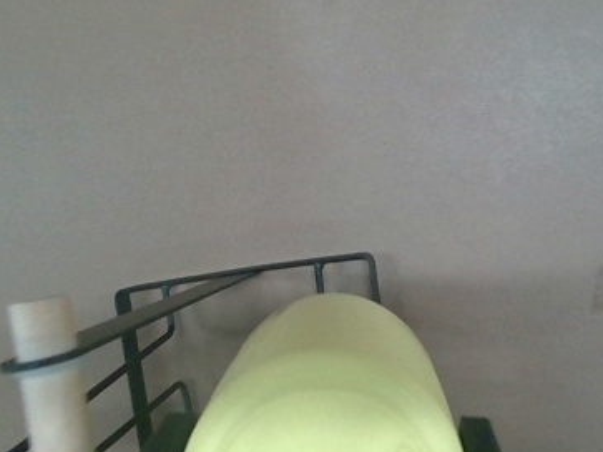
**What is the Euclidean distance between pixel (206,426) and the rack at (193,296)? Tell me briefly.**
approx 7.6in

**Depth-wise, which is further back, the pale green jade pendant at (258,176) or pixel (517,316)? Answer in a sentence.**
I don't see any pale green jade pendant in this image.

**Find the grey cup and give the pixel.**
This photo doesn't show any grey cup.

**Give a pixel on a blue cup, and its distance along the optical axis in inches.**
I can't find the blue cup in this picture.

